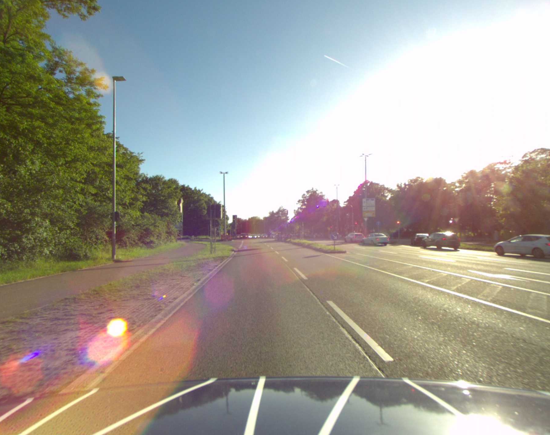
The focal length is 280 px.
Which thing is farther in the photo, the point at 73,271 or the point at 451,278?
the point at 73,271

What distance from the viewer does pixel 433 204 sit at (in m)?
79.6

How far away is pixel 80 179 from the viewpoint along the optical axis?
18.0 meters

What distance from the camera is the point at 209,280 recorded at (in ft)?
32.6

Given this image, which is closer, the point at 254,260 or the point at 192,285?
the point at 192,285

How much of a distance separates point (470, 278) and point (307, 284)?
209 inches

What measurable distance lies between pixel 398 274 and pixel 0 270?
46.7 feet

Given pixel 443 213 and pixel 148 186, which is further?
pixel 443 213

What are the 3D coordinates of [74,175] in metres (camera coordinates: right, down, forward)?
(-11.97, -2.45, 16.19)

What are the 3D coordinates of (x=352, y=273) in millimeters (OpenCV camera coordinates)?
(2867, 2150, 10471)

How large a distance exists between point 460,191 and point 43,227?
86.8 meters

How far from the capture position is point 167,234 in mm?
32212

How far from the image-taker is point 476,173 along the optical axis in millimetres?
73576

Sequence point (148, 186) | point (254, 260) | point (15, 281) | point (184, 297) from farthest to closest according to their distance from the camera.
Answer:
1. point (148, 186)
2. point (254, 260)
3. point (15, 281)
4. point (184, 297)

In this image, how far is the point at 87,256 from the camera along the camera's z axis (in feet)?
46.8

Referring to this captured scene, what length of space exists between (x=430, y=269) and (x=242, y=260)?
1016 cm

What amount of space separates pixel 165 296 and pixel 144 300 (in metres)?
0.56

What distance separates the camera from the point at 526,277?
9.20 m

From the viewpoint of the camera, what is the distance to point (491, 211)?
72.2 m

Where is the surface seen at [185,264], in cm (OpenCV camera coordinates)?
(-483, 255, 1458)

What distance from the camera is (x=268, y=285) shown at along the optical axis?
28.8 feet

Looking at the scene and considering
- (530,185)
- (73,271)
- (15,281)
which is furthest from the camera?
(530,185)

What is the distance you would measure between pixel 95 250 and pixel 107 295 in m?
9.93
